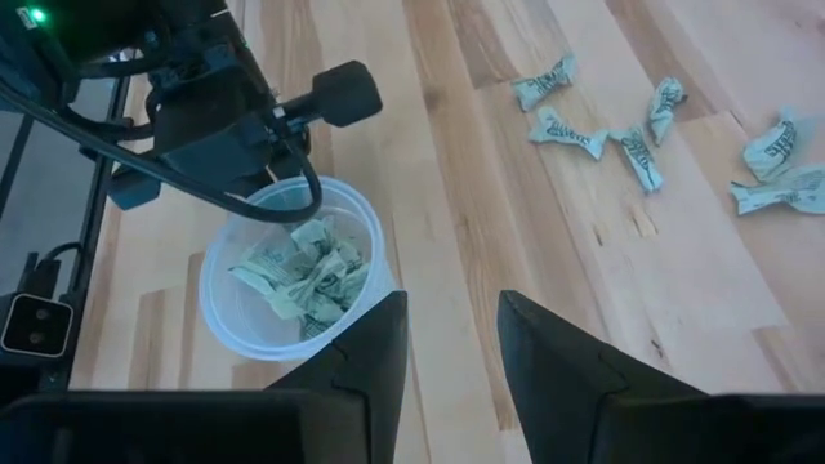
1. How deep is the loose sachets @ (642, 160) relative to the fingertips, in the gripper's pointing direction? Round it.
Roughly 19 centimetres.
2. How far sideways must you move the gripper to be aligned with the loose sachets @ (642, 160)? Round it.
Right 15 centimetres.
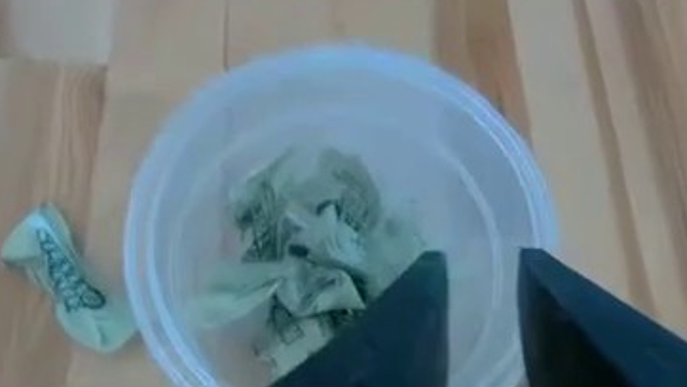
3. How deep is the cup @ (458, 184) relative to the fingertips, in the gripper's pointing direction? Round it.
Roughly 8 centimetres.
